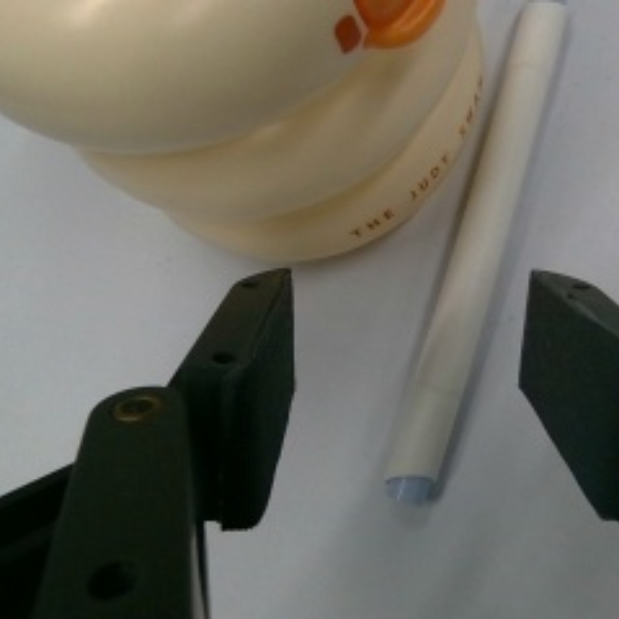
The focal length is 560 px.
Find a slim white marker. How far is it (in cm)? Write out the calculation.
Location: (481, 254)
Edges: (456, 244), (500, 258)
Apparent size = sqrt((500 - 456)**2 + (258 - 244)**2) = 46 px
Real size ~ 1.2 cm
Depth = focal length * real size / apparent size = 560 * 1.2 / 46 = 14.6 cm
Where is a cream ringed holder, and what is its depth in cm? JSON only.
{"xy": [254, 117], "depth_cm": 8.7}
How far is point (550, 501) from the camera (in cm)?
13.8
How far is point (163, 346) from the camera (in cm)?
16.9
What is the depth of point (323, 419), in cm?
15.4
